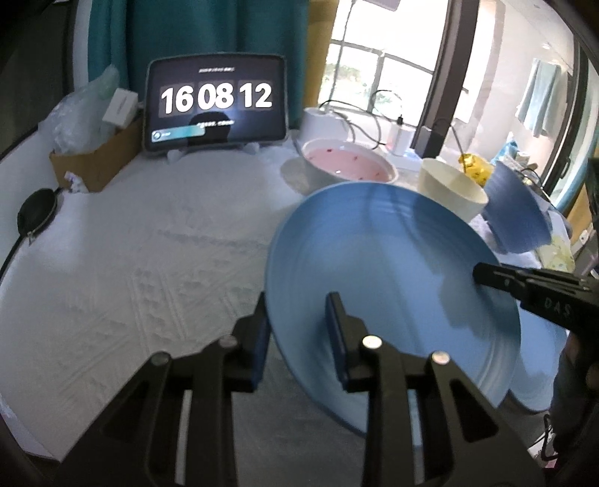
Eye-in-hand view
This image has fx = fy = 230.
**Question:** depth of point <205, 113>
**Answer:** Its depth is about 31.1 cm.

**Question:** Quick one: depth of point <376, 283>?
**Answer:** That's 14.9 cm.

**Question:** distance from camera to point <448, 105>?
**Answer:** About 43.5 cm from the camera.

